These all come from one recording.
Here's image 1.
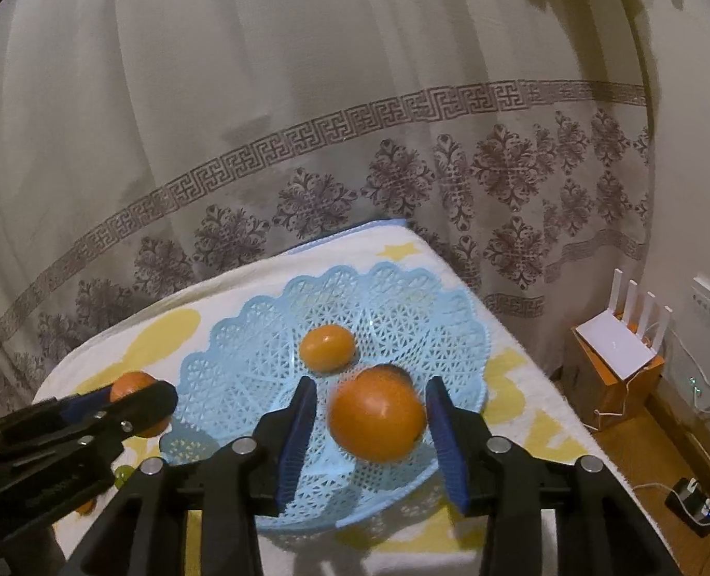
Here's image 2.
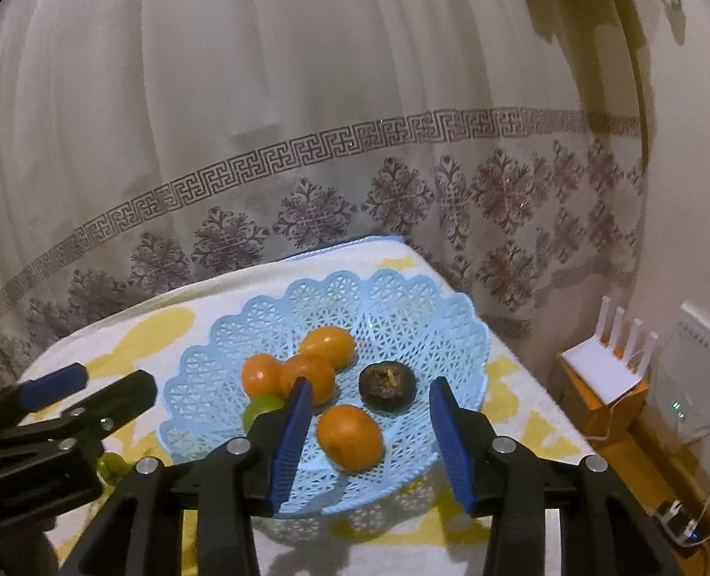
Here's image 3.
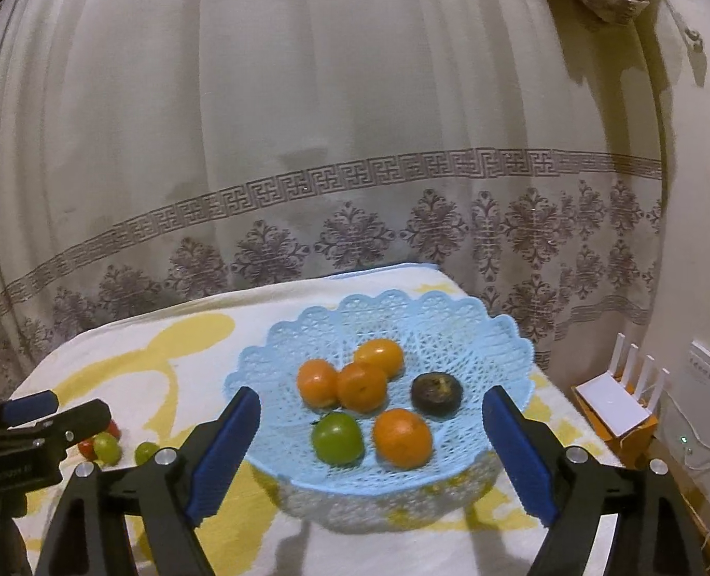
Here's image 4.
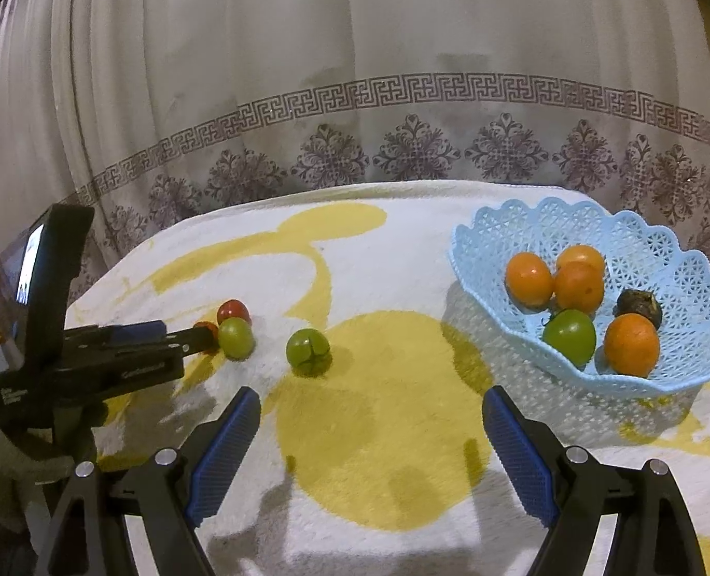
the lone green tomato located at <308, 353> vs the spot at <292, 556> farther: the lone green tomato located at <308, 353>
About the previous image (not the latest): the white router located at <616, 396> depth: 633 mm
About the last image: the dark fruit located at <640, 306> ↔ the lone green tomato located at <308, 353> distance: 231 mm
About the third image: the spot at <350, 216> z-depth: 558 mm
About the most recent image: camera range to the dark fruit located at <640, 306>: 153 mm
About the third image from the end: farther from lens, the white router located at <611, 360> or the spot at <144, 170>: the white router located at <611, 360>
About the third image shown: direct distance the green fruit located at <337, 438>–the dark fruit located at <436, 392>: 76 mm
